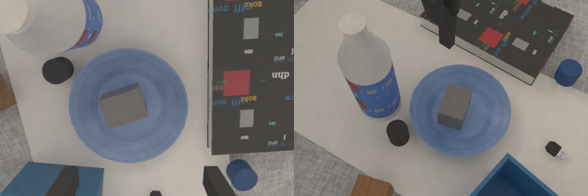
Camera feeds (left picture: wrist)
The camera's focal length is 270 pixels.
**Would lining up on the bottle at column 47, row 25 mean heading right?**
nope

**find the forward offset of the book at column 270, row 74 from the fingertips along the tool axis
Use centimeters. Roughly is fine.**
Something like 18 cm.

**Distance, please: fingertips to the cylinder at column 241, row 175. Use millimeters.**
I'd put it at 246 mm.

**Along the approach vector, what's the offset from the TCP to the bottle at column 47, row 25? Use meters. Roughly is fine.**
Approximately 0.04 m.

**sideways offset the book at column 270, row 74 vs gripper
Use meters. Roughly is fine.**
It's 0.16 m right.

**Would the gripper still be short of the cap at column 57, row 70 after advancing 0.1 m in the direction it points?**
yep

